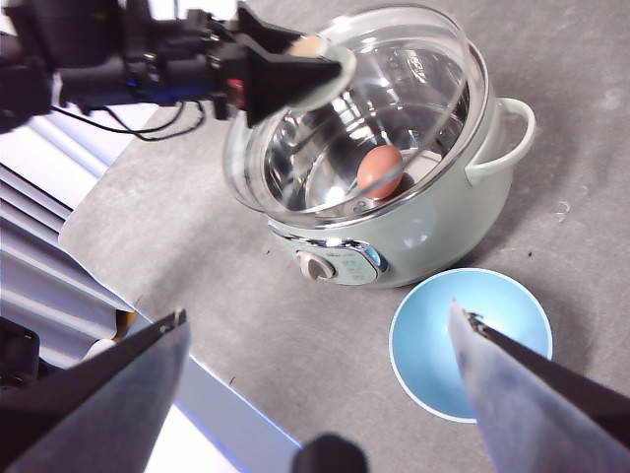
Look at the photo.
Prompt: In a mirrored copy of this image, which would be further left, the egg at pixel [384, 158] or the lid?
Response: The egg.

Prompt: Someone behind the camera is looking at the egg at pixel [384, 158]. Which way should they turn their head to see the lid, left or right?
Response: Left.

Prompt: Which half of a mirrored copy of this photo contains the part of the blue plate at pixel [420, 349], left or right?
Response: Left.

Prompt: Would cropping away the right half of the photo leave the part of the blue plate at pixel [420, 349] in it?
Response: No.

